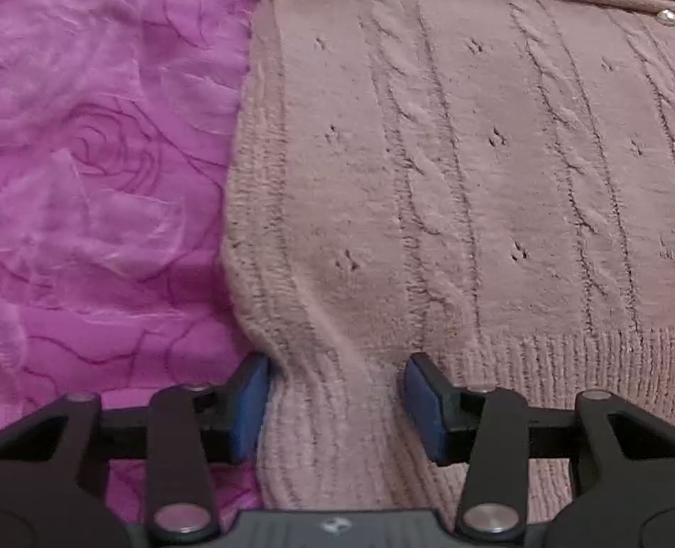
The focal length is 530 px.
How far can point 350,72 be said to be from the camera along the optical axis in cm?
20.5

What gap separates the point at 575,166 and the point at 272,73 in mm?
127

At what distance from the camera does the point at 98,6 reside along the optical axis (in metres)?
0.22

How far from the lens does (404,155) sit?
7.45 inches

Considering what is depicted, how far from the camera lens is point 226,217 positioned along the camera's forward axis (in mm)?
163

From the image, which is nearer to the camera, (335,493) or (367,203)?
(335,493)

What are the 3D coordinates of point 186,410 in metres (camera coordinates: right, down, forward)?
(-0.028, 0.025, 0.093)

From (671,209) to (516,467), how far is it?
0.17 m

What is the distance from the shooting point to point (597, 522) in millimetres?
57

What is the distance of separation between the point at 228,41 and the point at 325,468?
17.4 centimetres

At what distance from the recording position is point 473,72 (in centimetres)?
21.1

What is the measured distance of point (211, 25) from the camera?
0.694 ft

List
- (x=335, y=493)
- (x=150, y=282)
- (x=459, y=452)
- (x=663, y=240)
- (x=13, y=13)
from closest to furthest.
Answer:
(x=459, y=452), (x=335, y=493), (x=150, y=282), (x=663, y=240), (x=13, y=13)

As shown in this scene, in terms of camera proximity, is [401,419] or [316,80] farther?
[316,80]

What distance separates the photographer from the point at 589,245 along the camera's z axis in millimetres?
181

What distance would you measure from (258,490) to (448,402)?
66mm

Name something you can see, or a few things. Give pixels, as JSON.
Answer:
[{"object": "dusty-pink cable-knit cardigan", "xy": [543, 170]}]

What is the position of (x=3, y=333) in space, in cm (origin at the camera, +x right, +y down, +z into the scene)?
(-10.3, 2.0, 13.9)
